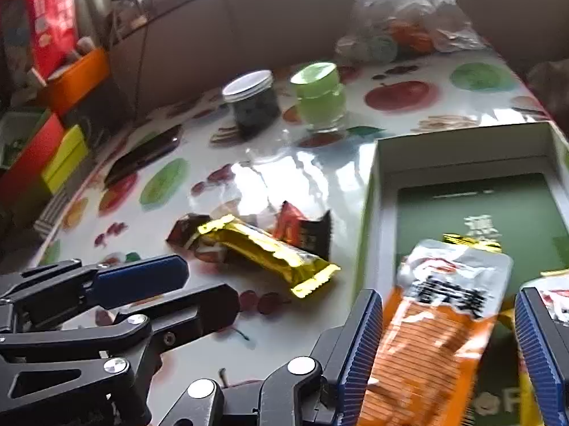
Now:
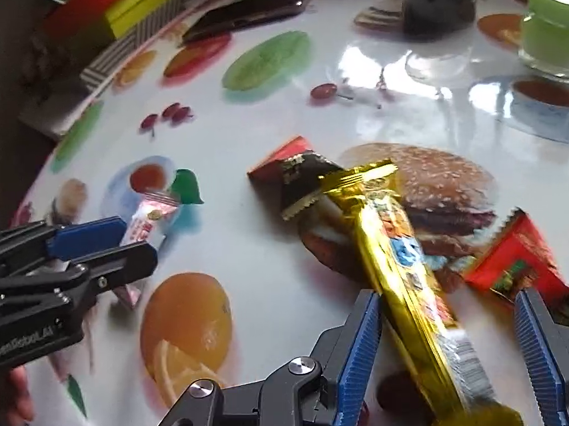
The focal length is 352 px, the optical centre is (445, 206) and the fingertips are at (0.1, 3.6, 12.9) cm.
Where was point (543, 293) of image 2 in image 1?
[297, 230]
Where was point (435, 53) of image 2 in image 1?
[259, 144]
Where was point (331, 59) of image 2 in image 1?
[200, 168]
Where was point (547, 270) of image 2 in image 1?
[297, 218]
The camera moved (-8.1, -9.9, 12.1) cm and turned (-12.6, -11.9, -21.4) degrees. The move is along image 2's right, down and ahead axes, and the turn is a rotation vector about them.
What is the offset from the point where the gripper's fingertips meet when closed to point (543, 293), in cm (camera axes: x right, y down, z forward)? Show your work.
Match in image 1: (297, 230)
Lens distortion: small
Without the rotation = (297, 230) rotated by (12.6, 11.9, 21.4) degrees = (389, 114)
Disparity in y = 114 - 293 = -179 px
Pixels from centre = 114 - 206 = -92 px
Depth = (focal length * move down - pixels from centre * move ahead) / disparity = (352 * (-9.9) - (-92) * 12.1) / (-179) = (-3484.8 - (-1113.2)) / (-179) = -2371.6 / (-179) = 13.2 cm
Right of the camera ~ 3.9 cm
Down from the camera ~ 3.5 cm
From the fingertips = (right, down, depth) - fingertips = (3.9, 3.5, 13.2) - (0.1, 3.6, 12.9) = (3.8, -0.1, 0.3) cm
Between the fingers? maybe
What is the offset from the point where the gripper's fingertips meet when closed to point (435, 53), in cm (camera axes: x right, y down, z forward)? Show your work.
Match in image 1: (259, 144)
Lens distortion: too large to triangulate
Depth ~ 24.7 cm
Right of the camera ~ -0.8 cm
Down from the camera ~ -11.5 cm
From the fingertips = (right, down, depth) - fingertips = (-0.8, -11.5, 24.7) - (0.1, 3.6, 12.9) = (-0.9, -15.1, 11.8) cm
Between the fingers? no
